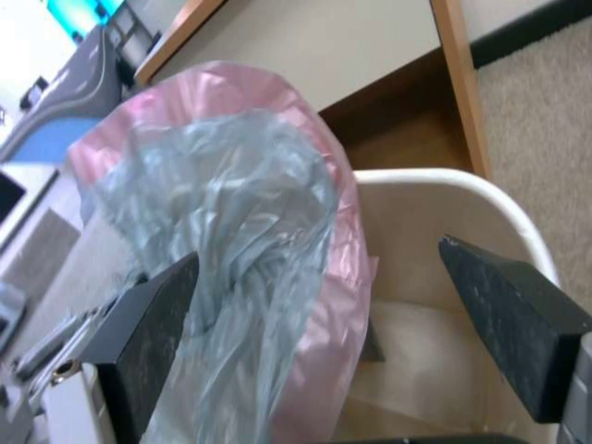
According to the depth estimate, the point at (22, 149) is 4.52 m from the camera.
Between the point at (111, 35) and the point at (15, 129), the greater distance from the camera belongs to the point at (111, 35).
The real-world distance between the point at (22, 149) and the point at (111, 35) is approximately 1.97 m.
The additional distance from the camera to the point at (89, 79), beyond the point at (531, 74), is 4.15 m.
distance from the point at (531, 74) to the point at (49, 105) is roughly 5.91 m
